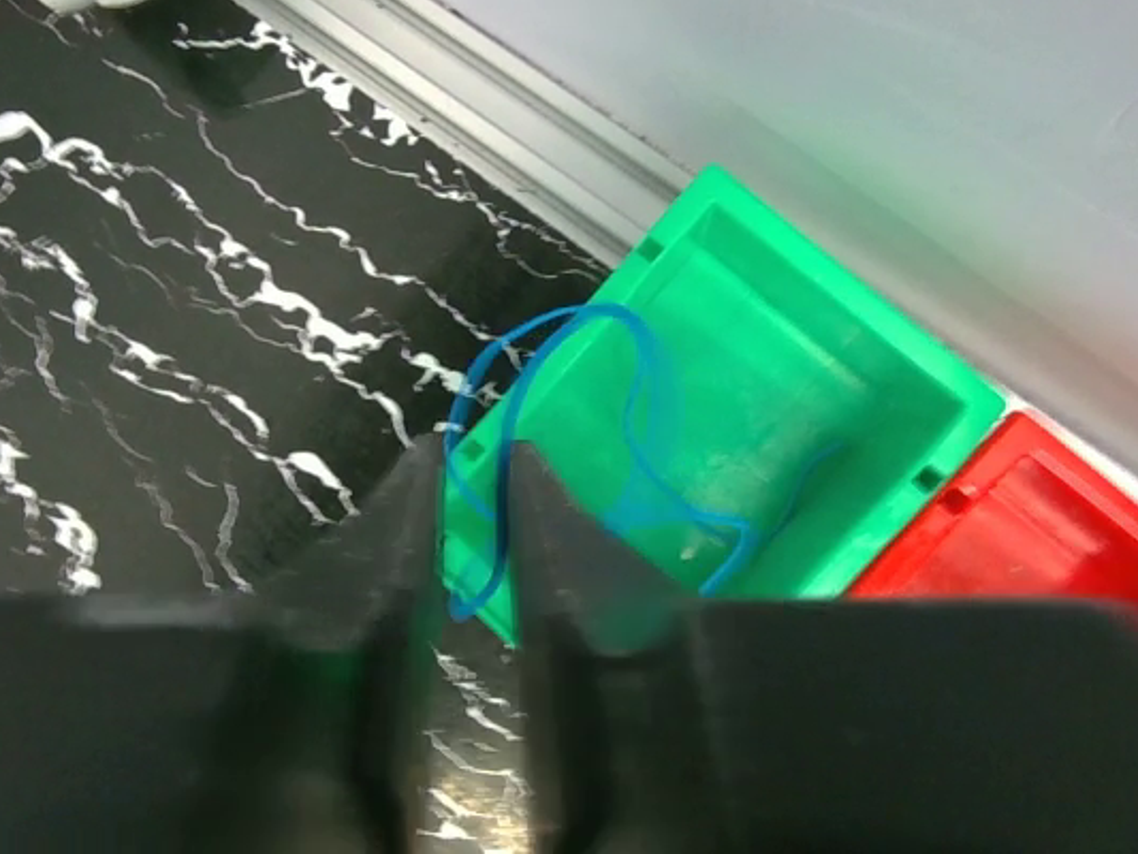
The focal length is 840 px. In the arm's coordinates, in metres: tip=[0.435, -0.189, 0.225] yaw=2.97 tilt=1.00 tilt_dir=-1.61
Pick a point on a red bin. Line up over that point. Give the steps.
Red bin: at (1028, 522)
Where the gripper would land: (581, 451)
Gap right in the picture ≈ 0.168 m
Gap up in the picture ≈ -0.028 m
Picture right, in the arm's axes = (cos(yaw), sin(yaw)) = (cos(2.97), sin(2.97)) = (-0.985, 0.171)
Picture up, in the arm's axes = (-sin(yaw), cos(yaw)) = (-0.171, -0.985)
Move = gap right × picture right + gap up × picture up = 0.168 × (-0.985, 0.171) + (-0.028) × (-0.171, -0.985) = (-0.161, 0.056) m
Goal = tip + move = (0.435, -0.189) + (-0.161, 0.056) = (0.274, -0.133) m
Length of the move = √((-0.161)² + 0.056²) = 0.170 m
Already lined up (within 0.02 m)? 0.170 ≥ 0.02, so no
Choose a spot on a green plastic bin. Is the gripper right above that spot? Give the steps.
Green plastic bin: at (797, 364)
Where the gripper would land: (581, 451)
Gap right in the picture ≈ 0.087 m
Gap up in the picture ≈ 0.034 m
Picture right, in the arm's axes = (cos(yaw), sin(yaw)) = (cos(2.97), sin(2.97)) = (-0.985, 0.171)
Picture up, in the arm's axes = (-sin(yaw), cos(yaw)) = (-0.171, -0.985)
Move = gap right × picture right + gap up × picture up = 0.087 × (-0.985, 0.171) + 0.034 × (-0.171, -0.985) = (-0.092, -0.019) m
Goal = tip + move = (0.435, -0.189) + (-0.092, -0.019) = (0.343, -0.208) m
Length of the move = √((-0.092)² + (-0.019)²) = 0.094 m
Lined up (within 0.02 m)? 0.094 ≥ 0.02, so no
